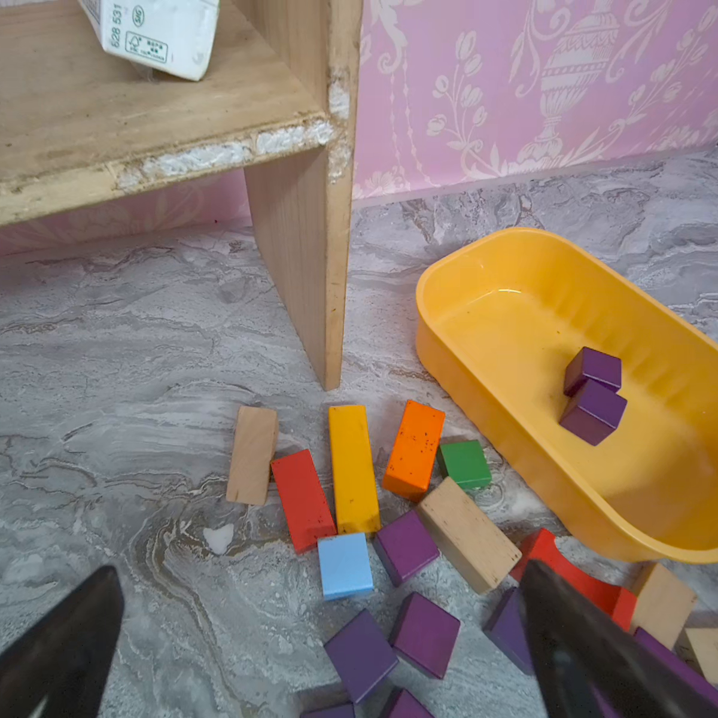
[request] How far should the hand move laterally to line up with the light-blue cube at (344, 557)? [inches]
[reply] 0.5 to the right
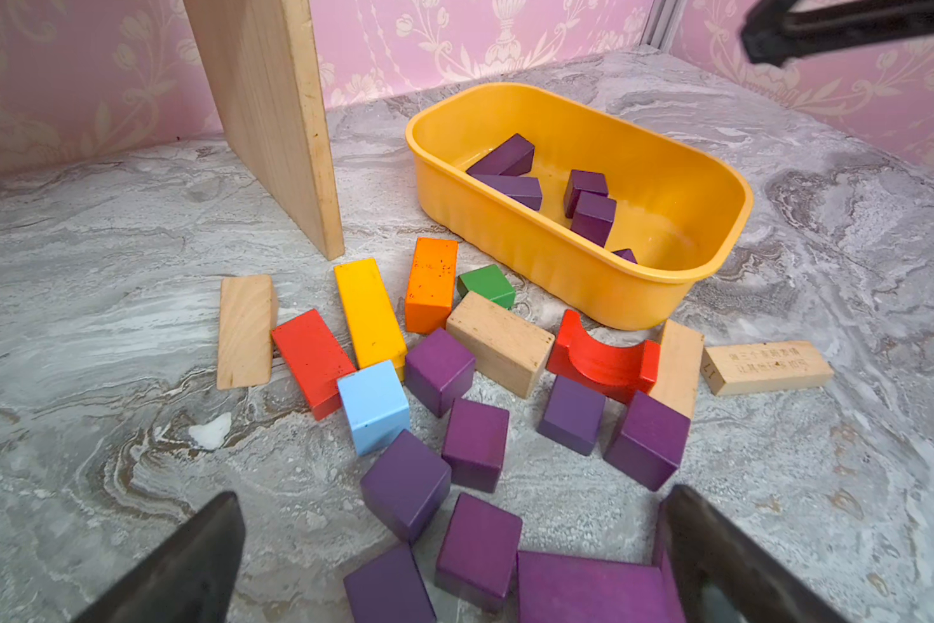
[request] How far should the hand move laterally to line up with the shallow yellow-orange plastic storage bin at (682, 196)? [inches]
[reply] 7.4 to the right
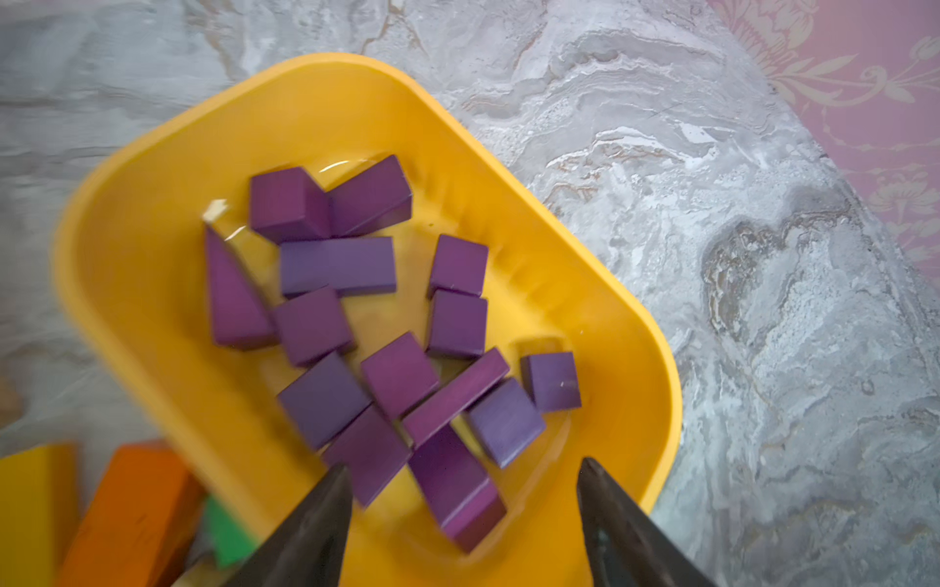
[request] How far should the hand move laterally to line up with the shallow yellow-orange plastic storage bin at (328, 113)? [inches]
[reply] 3.0 to the left
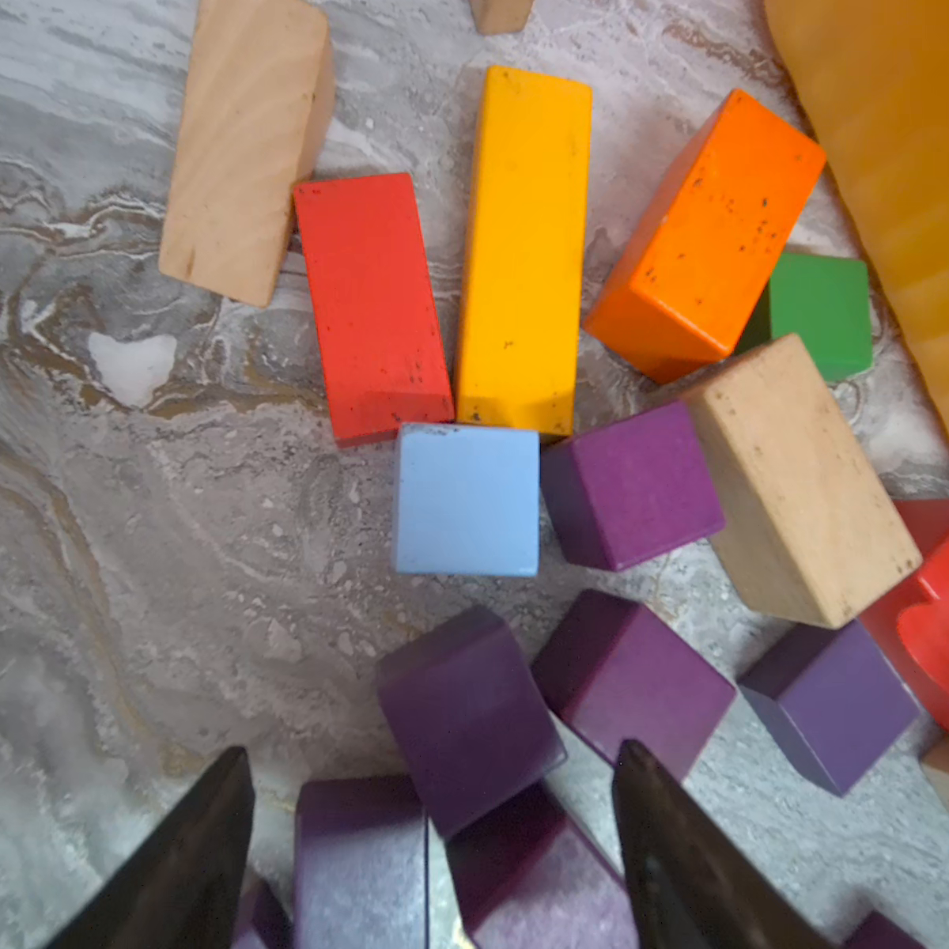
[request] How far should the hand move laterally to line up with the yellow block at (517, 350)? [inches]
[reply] 0.8 to the right
